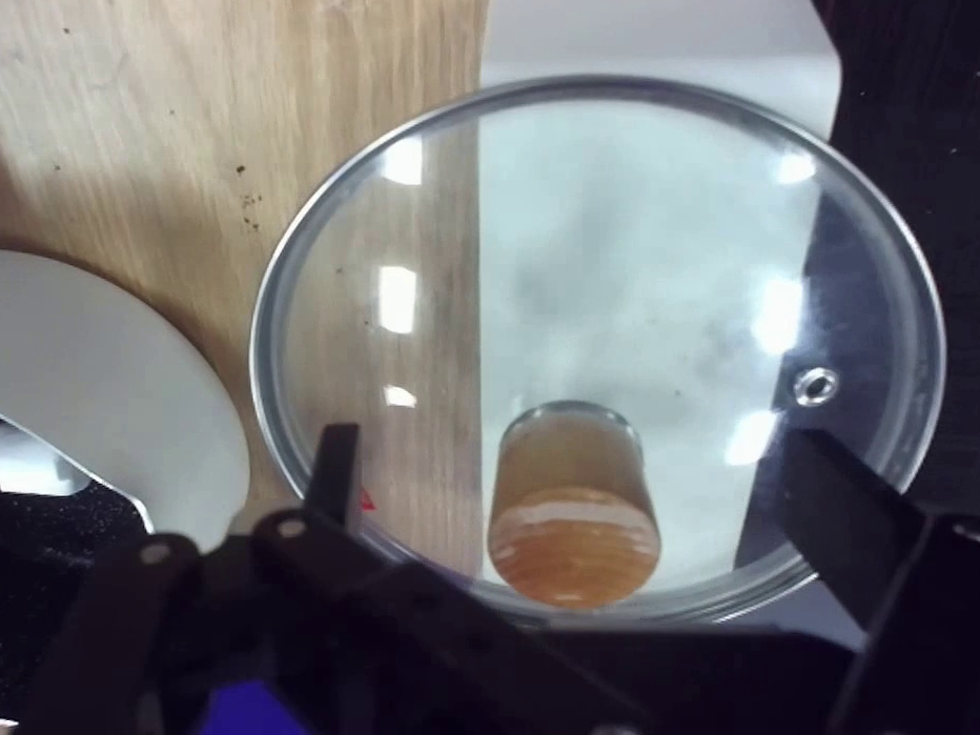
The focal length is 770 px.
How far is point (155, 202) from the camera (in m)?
0.27
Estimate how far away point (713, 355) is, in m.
0.18
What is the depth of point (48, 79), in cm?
24.6
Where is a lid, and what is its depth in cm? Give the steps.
Position in the image: (601, 244)
Opposite edges: (254, 339), (943, 354)
Size in the image = sqrt((943 - 254)^2 + (354 - 339)^2) = 689 px
True size: about 16.3 cm
Depth = focal length * true size / size in the image = 770 * 16.3 / 689 = 18.2 cm
